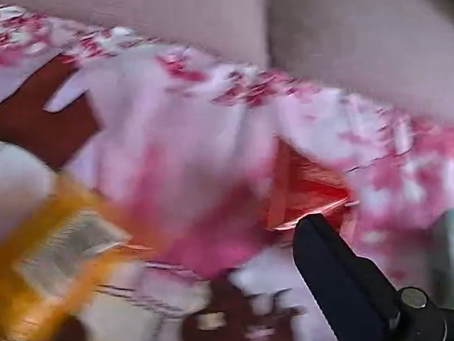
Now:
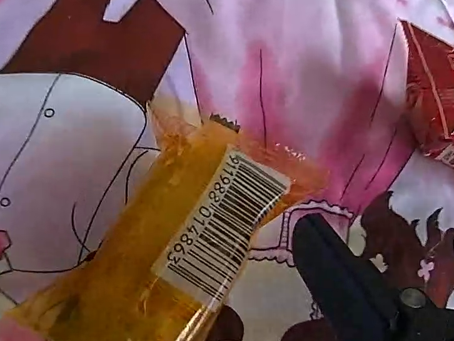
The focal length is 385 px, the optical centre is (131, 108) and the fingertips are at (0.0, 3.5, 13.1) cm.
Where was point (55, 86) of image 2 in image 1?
[2, 150]
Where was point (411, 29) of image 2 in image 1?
[280, 144]
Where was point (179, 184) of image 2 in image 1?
[48, 224]
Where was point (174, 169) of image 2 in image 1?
[46, 215]
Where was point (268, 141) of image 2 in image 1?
[135, 213]
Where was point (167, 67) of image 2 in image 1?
[77, 152]
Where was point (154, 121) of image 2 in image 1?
[56, 185]
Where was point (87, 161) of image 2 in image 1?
[9, 204]
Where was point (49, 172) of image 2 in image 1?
out of view
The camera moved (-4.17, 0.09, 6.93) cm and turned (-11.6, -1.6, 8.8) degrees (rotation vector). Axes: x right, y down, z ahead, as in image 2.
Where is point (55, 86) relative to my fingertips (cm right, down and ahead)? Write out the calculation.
Same point in image 1: (2, 150)
Lens distortion: too large to triangulate
Depth ≈ 17.0 cm
Right of the camera = (x − centre x) × depth / focal length = (55 − 131) × 17.0 / 385 = -3.4 cm
Down from the camera = (y − centre y) × depth / focal length = (86 − 108) × 17.0 / 385 = -1.0 cm
Offset = (right, down, depth) − fingertips = (-3.4, -1.0, 17.0) − (0.0, 3.5, 13.1) = (-3.4, -4.5, 3.9) cm
Between the fingers? no
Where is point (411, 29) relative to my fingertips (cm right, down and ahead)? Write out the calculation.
Same point in image 1: (280, 144)
Lens distortion: too large to triangulate
Depth ≈ 15.1 cm
Right of the camera ≈ 13.9 cm
Down from the camera ≈ -3.9 cm
Offset = (right, down, depth) − fingertips = (13.9, -3.9, 15.1) − (0.0, 3.5, 13.1) = (13.9, -7.4, 2.0) cm
Between the fingers? no
